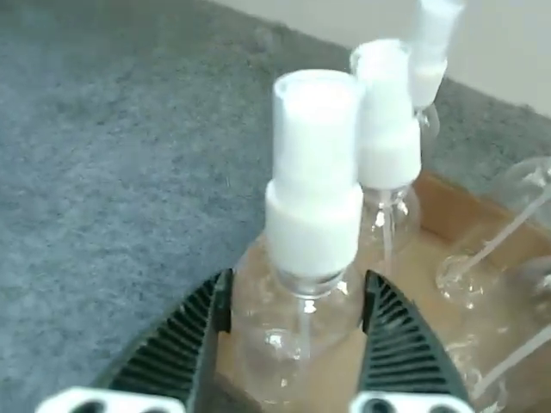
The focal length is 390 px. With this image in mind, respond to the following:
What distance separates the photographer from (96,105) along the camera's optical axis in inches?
12.02

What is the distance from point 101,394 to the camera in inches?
2.65

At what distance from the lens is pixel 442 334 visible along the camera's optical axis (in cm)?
21.1

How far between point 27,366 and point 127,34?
299 millimetres

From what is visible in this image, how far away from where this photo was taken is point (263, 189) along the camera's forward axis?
26.6 centimetres

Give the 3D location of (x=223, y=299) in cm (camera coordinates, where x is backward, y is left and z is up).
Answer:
(-10.6, 1.7, -2.5)

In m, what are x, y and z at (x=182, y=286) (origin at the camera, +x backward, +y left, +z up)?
(-0.220, 0.058, -0.045)

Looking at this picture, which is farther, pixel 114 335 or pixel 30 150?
pixel 30 150

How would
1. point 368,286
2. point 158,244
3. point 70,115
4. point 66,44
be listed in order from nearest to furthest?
1. point 368,286
2. point 158,244
3. point 70,115
4. point 66,44

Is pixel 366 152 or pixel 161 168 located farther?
pixel 161 168

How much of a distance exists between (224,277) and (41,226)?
18.0cm

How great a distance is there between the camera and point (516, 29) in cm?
30.2

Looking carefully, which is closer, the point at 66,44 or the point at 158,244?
the point at 158,244

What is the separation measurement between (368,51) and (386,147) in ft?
0.094

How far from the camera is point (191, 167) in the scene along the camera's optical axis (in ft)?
0.898

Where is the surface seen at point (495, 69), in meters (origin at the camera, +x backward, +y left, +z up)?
(-0.329, -0.178, 0.116)

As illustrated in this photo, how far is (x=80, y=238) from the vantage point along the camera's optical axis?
0.233m

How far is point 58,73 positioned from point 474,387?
37.3 centimetres

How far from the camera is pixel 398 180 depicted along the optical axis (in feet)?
0.424

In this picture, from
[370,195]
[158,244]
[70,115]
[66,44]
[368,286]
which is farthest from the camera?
[66,44]

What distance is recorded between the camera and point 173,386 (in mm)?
76

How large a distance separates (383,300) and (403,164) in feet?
0.149

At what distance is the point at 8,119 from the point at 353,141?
0.308 m
